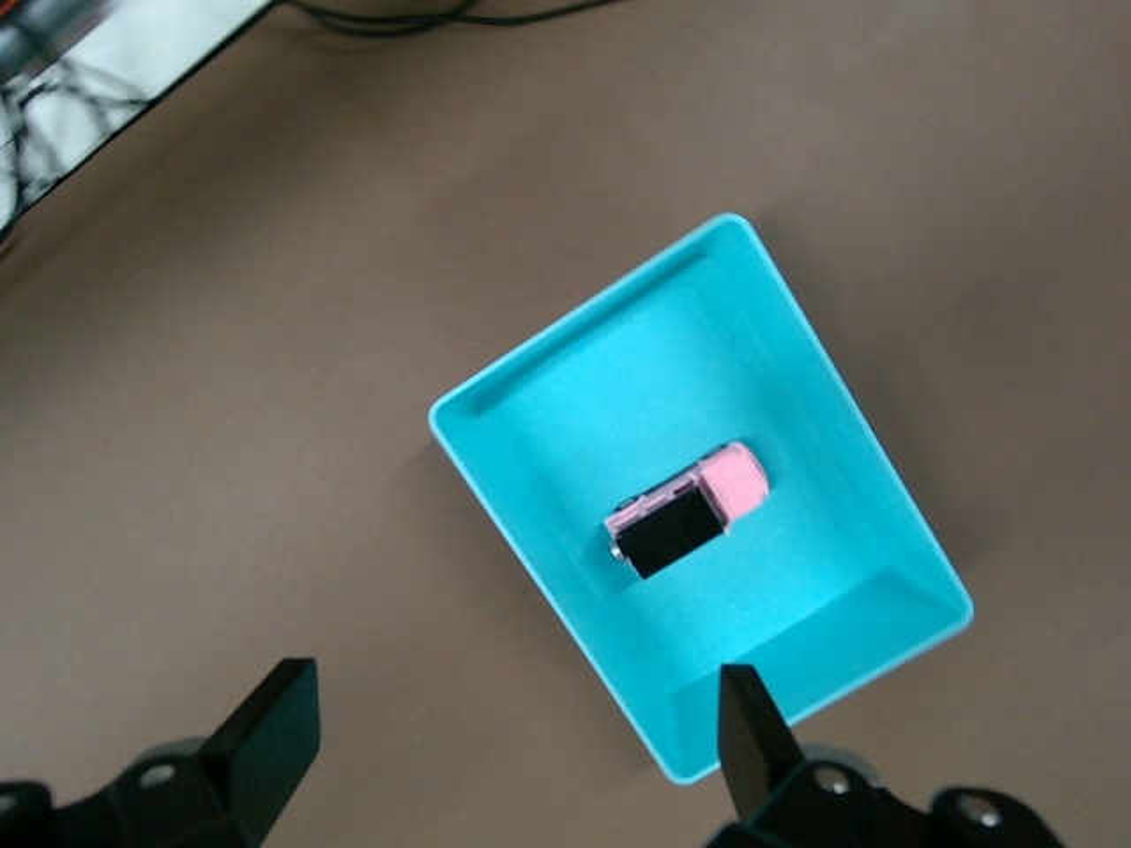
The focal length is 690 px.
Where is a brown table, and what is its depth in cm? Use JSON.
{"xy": [513, 734], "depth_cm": 58.4}
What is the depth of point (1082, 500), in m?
0.548
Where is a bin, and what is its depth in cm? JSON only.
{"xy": [849, 610], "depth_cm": 54.2}
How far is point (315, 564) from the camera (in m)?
0.566
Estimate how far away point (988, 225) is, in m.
0.521
